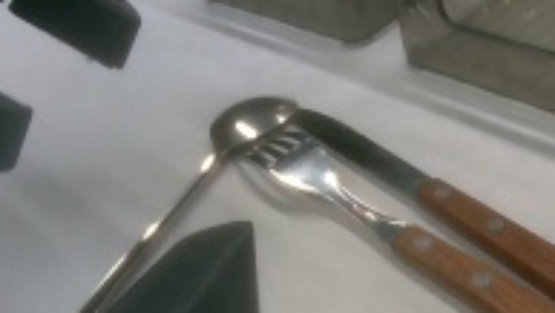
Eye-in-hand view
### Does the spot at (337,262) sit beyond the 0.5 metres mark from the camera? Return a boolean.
False

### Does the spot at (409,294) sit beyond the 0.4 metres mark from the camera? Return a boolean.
False

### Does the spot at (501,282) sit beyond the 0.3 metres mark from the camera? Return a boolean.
False

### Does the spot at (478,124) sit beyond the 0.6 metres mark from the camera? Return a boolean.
False

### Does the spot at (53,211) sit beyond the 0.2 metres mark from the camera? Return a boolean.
True

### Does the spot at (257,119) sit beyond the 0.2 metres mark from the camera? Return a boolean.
True

